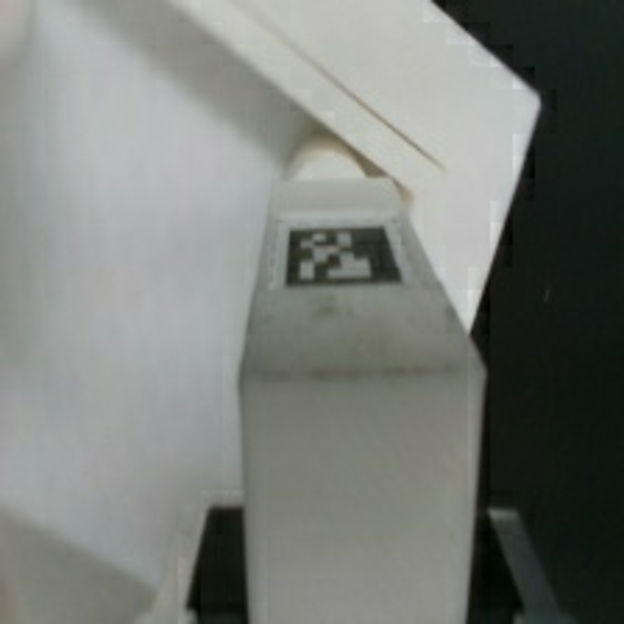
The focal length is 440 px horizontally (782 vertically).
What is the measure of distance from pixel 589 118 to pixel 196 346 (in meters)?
0.15

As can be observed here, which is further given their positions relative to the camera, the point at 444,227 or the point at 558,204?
the point at 558,204

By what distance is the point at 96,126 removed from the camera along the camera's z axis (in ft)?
0.48

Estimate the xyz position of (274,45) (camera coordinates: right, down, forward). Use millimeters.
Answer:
(-11, -39, 118)

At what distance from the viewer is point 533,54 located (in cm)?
15.0

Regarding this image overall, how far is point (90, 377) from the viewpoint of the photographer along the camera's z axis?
0.16 meters

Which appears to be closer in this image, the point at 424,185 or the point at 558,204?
the point at 424,185

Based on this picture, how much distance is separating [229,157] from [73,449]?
88mm

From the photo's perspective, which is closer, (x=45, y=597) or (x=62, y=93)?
(x=62, y=93)

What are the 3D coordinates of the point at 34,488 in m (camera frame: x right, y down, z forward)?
(-0.108, 0.039, 0.169)

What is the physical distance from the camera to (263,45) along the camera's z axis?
118mm

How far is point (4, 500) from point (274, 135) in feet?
0.43

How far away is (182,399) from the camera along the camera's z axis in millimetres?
165

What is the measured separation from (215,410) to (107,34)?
0.08 meters

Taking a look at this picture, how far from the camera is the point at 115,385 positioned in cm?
16.3

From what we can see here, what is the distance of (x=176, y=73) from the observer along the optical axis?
14.4cm

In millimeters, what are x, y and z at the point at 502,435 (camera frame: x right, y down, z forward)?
(74, 29, 177)

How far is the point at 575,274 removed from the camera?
165 mm

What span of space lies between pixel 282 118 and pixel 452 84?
55 mm

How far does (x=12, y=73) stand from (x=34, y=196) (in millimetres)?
23

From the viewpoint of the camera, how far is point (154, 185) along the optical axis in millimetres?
150
